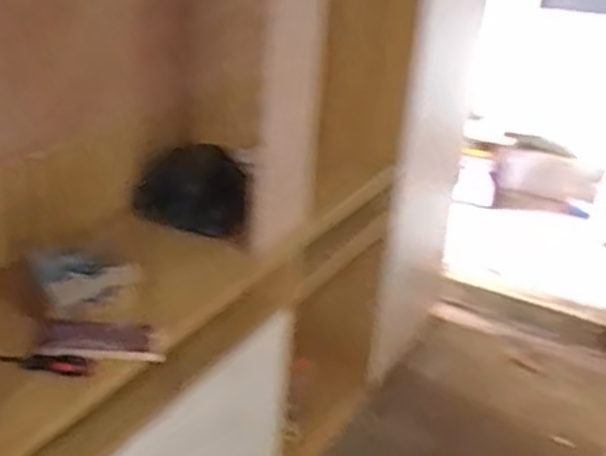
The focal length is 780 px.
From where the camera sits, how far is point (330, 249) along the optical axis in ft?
6.837

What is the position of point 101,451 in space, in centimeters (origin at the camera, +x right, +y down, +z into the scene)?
(-36.3, 40.2, 138.3)

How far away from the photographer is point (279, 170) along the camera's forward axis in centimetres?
180.2

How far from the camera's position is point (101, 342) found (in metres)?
1.361

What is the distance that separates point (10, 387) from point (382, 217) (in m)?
1.148

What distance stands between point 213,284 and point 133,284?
20.8cm

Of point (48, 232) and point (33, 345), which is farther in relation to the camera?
point (48, 232)

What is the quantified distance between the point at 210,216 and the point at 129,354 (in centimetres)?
64.4

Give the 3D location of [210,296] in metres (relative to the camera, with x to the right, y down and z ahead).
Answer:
(-0.190, 0.141, 1.595)

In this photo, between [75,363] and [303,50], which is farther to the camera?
[303,50]

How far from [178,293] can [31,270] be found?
0.308 metres

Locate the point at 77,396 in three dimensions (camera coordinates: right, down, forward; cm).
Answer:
(-37.5, 28.2, 127.4)

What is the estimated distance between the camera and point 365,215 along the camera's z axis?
6.879 ft

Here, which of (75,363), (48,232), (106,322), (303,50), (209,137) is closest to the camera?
(75,363)

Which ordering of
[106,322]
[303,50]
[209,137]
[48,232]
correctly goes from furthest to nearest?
[209,137] > [48,232] > [303,50] > [106,322]

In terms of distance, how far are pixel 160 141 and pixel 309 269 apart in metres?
0.547

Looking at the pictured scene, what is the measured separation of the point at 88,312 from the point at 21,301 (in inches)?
5.60

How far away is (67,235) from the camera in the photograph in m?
1.843

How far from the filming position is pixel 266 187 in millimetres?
1819

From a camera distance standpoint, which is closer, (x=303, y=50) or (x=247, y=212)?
(x=303, y=50)

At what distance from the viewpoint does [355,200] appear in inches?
82.69

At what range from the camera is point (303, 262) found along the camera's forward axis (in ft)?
6.728

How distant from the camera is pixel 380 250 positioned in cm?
249.2
